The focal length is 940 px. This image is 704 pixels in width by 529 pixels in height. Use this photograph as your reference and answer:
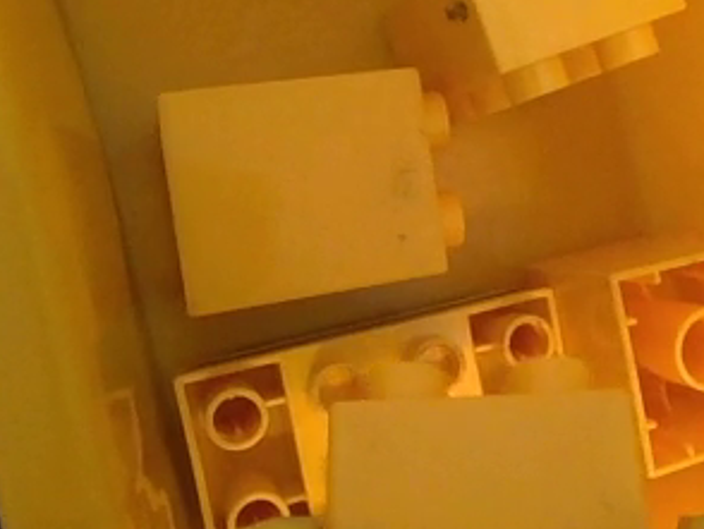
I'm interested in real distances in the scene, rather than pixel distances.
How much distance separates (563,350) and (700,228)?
33 millimetres

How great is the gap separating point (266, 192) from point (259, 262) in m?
0.010

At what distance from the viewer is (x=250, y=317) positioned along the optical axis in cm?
16.8

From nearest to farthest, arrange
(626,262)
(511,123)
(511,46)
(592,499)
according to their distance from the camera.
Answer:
(592,499)
(511,46)
(626,262)
(511,123)

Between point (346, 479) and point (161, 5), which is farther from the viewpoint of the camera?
point (161, 5)

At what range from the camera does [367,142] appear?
0.459ft

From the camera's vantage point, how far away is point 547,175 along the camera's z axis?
0.178 metres

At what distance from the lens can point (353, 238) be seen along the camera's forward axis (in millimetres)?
140

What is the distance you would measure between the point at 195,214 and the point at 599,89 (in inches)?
3.35

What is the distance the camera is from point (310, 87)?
0.453 feet

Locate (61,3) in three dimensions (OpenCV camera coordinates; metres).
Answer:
(-0.048, -0.043, 0.161)

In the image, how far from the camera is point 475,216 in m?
0.175

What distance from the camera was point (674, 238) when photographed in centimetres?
16.2

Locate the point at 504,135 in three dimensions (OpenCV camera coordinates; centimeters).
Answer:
(2.9, -2.5, 17.6)

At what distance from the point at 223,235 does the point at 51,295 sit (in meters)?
0.046

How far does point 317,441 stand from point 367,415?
0.061 meters

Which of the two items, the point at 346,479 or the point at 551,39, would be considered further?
the point at 551,39

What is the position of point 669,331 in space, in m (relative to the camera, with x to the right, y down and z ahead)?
(0.050, 0.011, 0.143)

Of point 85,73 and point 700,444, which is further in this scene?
point 85,73

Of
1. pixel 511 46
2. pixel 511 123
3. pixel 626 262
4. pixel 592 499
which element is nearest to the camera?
pixel 592 499

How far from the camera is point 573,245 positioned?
0.179 metres

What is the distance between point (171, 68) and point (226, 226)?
0.042 metres

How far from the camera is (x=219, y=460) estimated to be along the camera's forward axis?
0.151 metres
